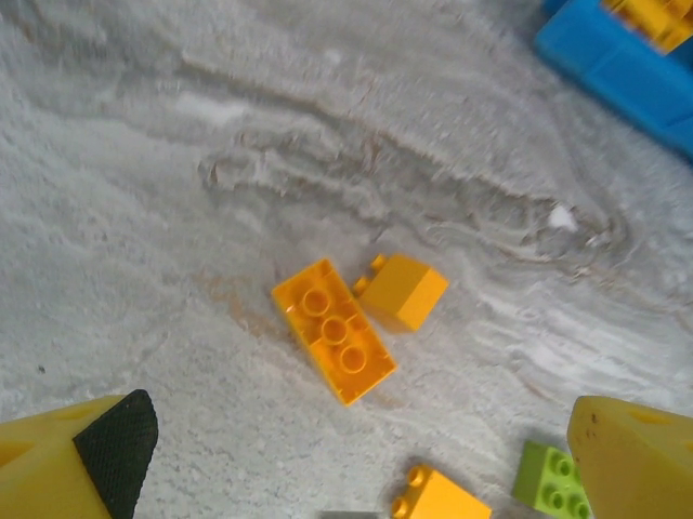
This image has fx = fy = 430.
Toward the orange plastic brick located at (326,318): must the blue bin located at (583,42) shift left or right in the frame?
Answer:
left
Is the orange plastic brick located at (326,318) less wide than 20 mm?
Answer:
No
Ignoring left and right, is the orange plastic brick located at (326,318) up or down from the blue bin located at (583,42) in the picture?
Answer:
down
